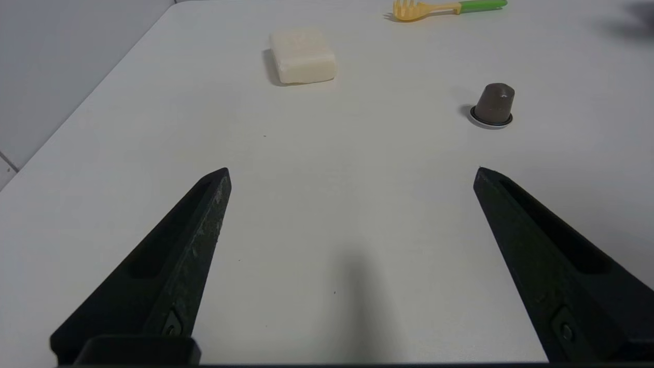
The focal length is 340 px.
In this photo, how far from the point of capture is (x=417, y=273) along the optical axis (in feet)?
0.77

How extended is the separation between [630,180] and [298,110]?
311 millimetres

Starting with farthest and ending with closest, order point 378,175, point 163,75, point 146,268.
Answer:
point 163,75
point 378,175
point 146,268

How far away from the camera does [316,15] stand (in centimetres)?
56.6

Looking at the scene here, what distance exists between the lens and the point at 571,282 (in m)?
0.09

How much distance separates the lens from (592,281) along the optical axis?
0.277ft

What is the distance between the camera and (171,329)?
0.09 meters

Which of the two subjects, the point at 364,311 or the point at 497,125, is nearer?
the point at 364,311

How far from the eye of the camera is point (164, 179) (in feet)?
1.00

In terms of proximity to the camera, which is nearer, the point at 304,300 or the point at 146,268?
the point at 146,268

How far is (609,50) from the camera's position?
43.7 cm

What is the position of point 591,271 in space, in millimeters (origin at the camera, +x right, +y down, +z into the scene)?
(71, 23, 90)

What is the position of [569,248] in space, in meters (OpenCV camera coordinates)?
(0.070, 0.018, 0.096)

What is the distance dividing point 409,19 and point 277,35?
22.5 centimetres

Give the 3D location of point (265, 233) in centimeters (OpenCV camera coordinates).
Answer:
(-4.8, 3.8, 26.1)

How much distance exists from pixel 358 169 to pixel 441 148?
8.6 cm

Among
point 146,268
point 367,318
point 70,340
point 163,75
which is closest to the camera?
point 70,340

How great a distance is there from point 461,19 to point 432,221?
0.41 meters

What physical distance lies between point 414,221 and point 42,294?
27.5cm

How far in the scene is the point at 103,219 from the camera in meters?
0.28

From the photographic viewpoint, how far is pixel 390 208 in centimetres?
27.3

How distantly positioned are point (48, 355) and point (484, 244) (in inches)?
11.76

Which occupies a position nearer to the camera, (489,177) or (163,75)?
(489,177)
